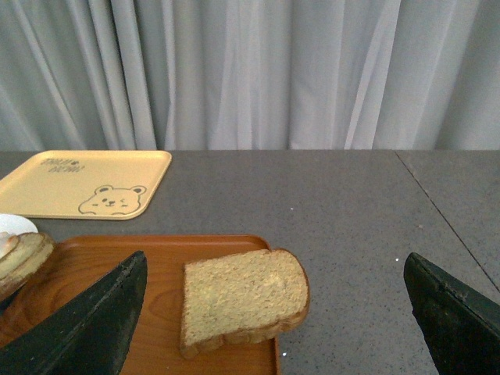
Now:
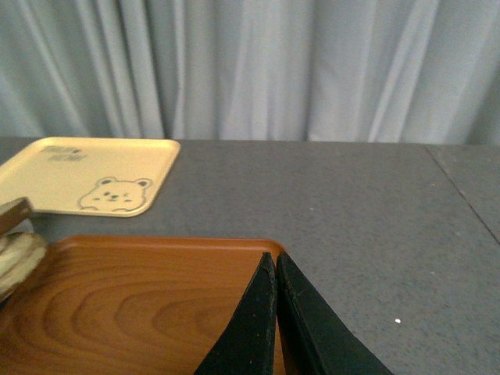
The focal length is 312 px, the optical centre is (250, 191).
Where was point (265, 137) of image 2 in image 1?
[250, 147]
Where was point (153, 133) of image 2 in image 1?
[146, 145]
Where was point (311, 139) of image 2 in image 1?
[292, 147]
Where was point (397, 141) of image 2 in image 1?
[370, 147]
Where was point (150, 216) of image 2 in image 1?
[145, 219]
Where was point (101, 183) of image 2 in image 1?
[99, 191]
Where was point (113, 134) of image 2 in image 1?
[109, 147]
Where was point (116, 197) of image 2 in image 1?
[113, 202]
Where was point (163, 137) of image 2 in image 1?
[156, 148]
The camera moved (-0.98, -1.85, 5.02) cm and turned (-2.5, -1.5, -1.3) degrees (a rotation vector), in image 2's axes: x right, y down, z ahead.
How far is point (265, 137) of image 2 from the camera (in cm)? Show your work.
Match in image 1: (250, 147)
Lens distortion: small
With the camera's turn undone = (250, 147) rotated by (2.5, 1.5, 1.3) degrees = (259, 133)
Shift in x = 259 − 265 = -6 px, too small to triangulate
Depth ≈ 64.9 cm
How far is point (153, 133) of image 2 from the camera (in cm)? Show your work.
Match in image 1: (146, 145)
Lens distortion: small
With the camera's turn undone = (146, 145) rotated by (2.5, 1.5, 1.3) degrees = (155, 129)
Shift in y = 129 − 133 = -4 px, too small to triangulate
Depth ≈ 65.6 cm
